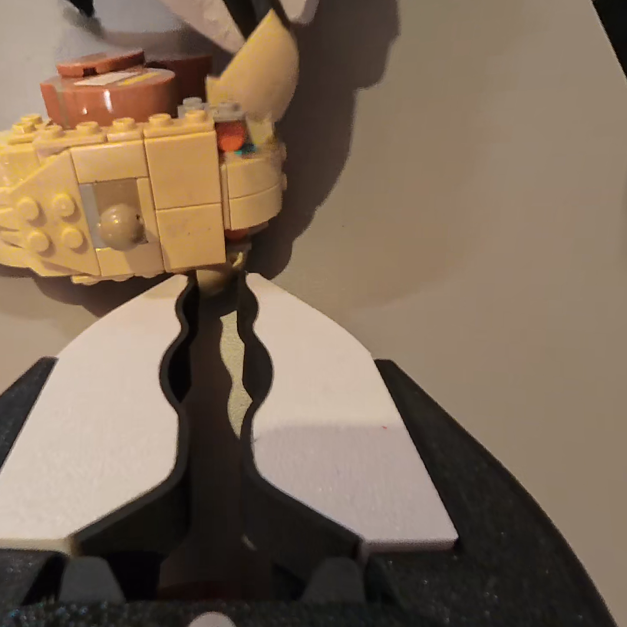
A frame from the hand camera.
<question>Are the camera and the point at (512, 379) more than 9 cm apart?</question>
<answer>yes</answer>
<question>Could you work out the distance between the point at (517, 206) and the point at (511, 345)? [cm]</question>
<answer>4.4</answer>
<question>Please report the distance between the lens and the point at (511, 345). [cm]</question>
<answer>15.3</answer>
<question>Tell me the distance from the camera to the point at (443, 54). [cm]</question>
<answer>17.5</answer>
<question>Which lies at the greater depth: the point at (182, 550) or the point at (568, 66)?</question>
<answer>point at (568, 66)</answer>
<question>The point at (112, 285) is how far from the camera? [cm]</question>
<answer>14.6</answer>
<question>Estimate how far from the lens the point at (517, 206) is. [cm]</question>
<answer>16.3</answer>
